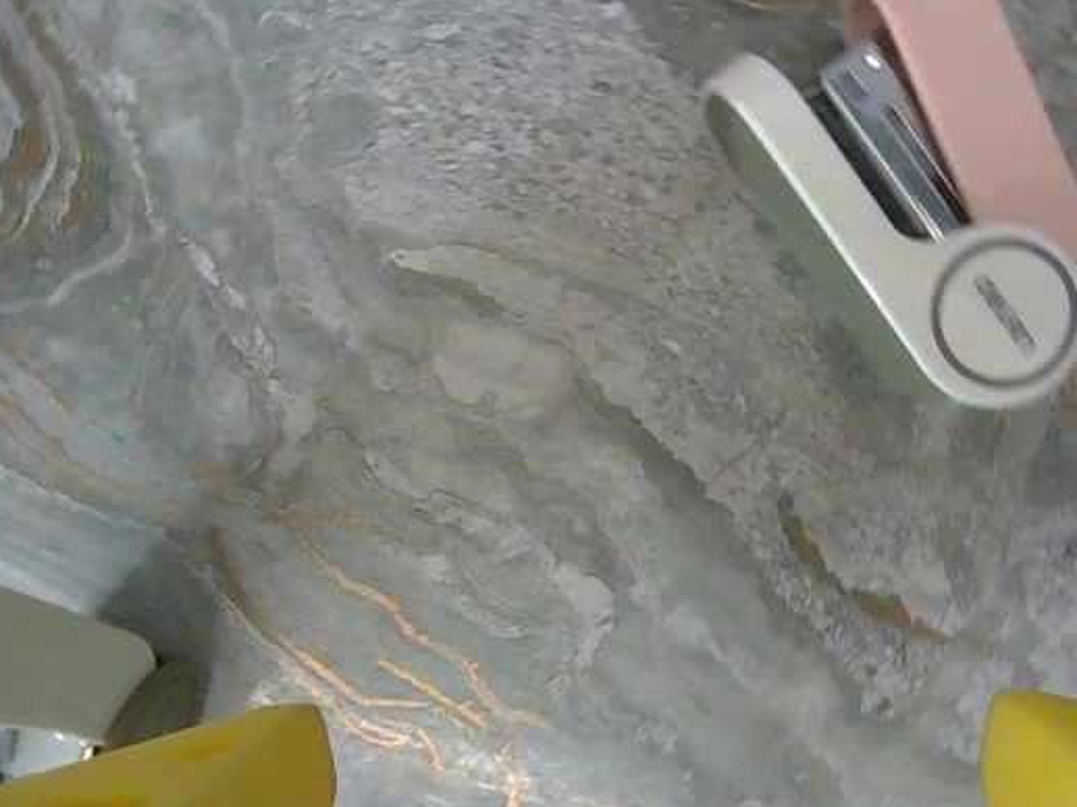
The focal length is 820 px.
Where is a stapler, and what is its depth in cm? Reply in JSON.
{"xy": [915, 179], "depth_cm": 11.7}
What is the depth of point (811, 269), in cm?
13.7
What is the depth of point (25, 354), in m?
0.146
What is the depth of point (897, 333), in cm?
11.5
